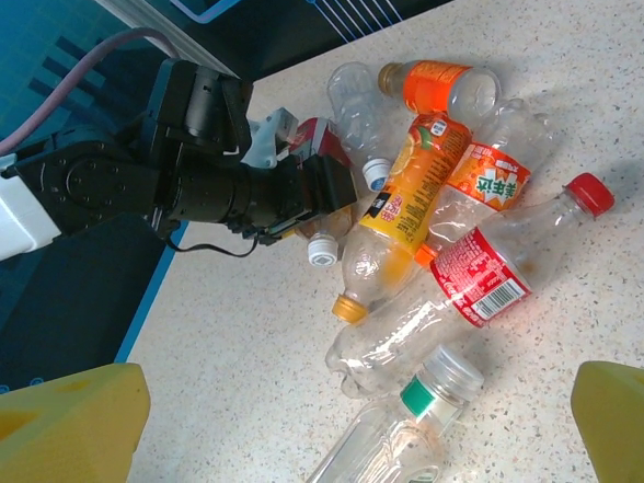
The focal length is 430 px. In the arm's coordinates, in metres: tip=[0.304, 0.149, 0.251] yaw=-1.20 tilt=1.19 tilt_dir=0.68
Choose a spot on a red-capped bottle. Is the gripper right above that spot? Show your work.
Red-capped bottle: at (471, 275)
Where the gripper would land: (615, 473)
Offset right in the image ≈ -0.038 m
Offset up in the image ≈ 0.117 m
Image right, in the arm's axes = (cos(yaw), sin(yaw)) = (cos(-1.20), sin(-1.20)) = (0.362, -0.932)
Image up, in the arm's axes = (-sin(yaw), cos(yaw)) = (0.932, 0.362)
Move = offset right × image right + offset up × image up = -0.038 × (0.362, -0.932) + 0.117 × (0.932, 0.362) = (0.095, 0.078) m
Target = tip + move = (0.304, 0.149) + (0.095, 0.078) = (0.399, 0.227) m
Length of the move = √(0.095² + 0.078²) = 0.123 m
Lined up (within 0.02 m)? 0.123 ≥ 0.02, so no
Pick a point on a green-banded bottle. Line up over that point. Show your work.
Green-banded bottle: at (421, 412)
Where the gripper would land: (615, 473)
Offset right in the image ≈ -0.097 m
Offset up in the image ≈ 0.040 m
Image right, in the arm's axes = (cos(yaw), sin(yaw)) = (cos(-1.20), sin(-1.20)) = (0.362, -0.932)
Image up, in the arm's axes = (-sin(yaw), cos(yaw)) = (0.932, 0.362)
Move = offset right × image right + offset up × image up = -0.097 × (0.362, -0.932) + 0.040 × (0.932, 0.362) = (0.002, 0.105) m
Target = tip + move = (0.304, 0.149) + (0.002, 0.105) = (0.306, 0.254) m
Length of the move = √(0.002² + 0.105²) = 0.105 m
Already lined up (within 0.02 m)? 0.105 ≥ 0.02, so no
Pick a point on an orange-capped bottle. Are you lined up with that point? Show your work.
Orange-capped bottle: at (400, 209)
Where the gripper would land: (615, 473)
Offset right in the image ≈ -0.092 m
Offset up in the image ≈ 0.202 m
Image right, in the arm's axes = (cos(yaw), sin(yaw)) = (cos(-1.20), sin(-1.20)) = (0.362, -0.932)
Image up, in the arm's axes = (-sin(yaw), cos(yaw)) = (0.932, 0.362)
Move = offset right × image right + offset up × image up = -0.092 × (0.362, -0.932) + 0.202 × (0.932, 0.362) = (0.155, 0.159) m
Target = tip + move = (0.304, 0.149) + (0.155, 0.159) = (0.459, 0.308) m
Length of the move = √(0.155² + 0.159²) = 0.222 m
Lined up (within 0.02 m)? 0.222 ≥ 0.02, so no
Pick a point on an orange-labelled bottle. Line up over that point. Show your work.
Orange-labelled bottle: at (438, 82)
Where the gripper would land: (615, 473)
Offset right in the image ≈ -0.031 m
Offset up in the image ≈ 0.315 m
Image right, in the arm's axes = (cos(yaw), sin(yaw)) = (cos(-1.20), sin(-1.20)) = (0.362, -0.932)
Image up, in the arm's axes = (-sin(yaw), cos(yaw)) = (0.932, 0.362)
Move = offset right × image right + offset up × image up = -0.031 × (0.362, -0.932) + 0.315 × (0.932, 0.362) = (0.282, 0.143) m
Target = tip + move = (0.304, 0.149) + (0.282, 0.143) = (0.586, 0.292) m
Length of the move = √(0.282² + 0.143²) = 0.316 m
Already lined up (within 0.02 m)? 0.316 ≥ 0.02, so no
